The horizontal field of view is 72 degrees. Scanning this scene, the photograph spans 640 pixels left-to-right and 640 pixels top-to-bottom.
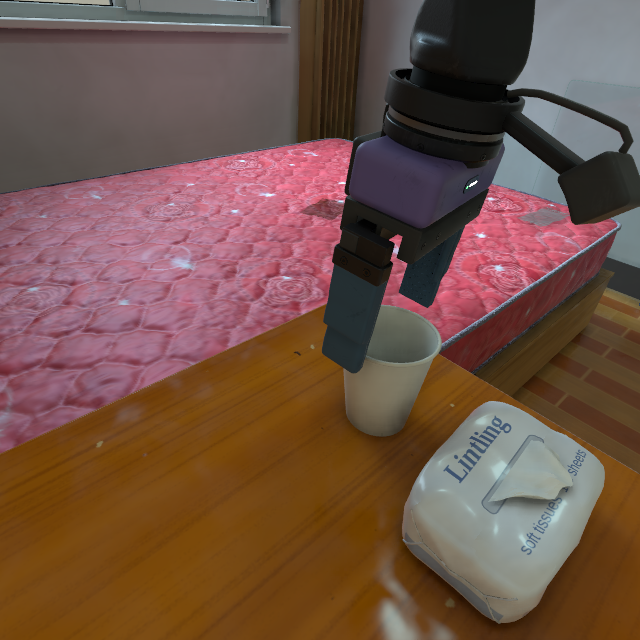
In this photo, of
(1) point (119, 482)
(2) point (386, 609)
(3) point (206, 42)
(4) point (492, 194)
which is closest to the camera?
(2) point (386, 609)

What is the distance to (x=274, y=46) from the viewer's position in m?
2.408

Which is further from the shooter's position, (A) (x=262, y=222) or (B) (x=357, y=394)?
(A) (x=262, y=222)

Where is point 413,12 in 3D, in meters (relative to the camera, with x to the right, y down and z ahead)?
(0.500, -1.643, 2.334)

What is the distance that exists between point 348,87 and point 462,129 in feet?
9.380

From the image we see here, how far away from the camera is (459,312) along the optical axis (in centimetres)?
102.8

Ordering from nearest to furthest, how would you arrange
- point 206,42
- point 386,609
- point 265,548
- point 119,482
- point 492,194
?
point 386,609
point 265,548
point 119,482
point 492,194
point 206,42

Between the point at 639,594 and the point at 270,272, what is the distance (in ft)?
3.212

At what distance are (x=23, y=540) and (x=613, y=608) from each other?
35.8 centimetres

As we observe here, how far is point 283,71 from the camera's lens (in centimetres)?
251.3

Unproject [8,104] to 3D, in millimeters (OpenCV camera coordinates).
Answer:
(-1253, -867, 1757)

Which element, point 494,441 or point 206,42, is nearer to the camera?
point 494,441

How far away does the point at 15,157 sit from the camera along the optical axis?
6.073 feet

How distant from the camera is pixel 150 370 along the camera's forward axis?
2.673ft

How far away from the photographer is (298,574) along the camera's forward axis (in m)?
0.263

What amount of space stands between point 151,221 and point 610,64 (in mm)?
1927

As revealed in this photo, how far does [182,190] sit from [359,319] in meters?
1.547

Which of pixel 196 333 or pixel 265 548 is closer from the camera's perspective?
pixel 265 548

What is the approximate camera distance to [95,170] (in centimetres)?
208.3

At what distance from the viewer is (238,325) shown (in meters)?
0.945

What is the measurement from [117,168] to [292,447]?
7.278ft

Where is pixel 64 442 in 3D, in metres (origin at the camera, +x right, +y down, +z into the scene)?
(-0.195, 0.093, 0.333)

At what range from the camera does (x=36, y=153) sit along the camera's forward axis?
1.895 m
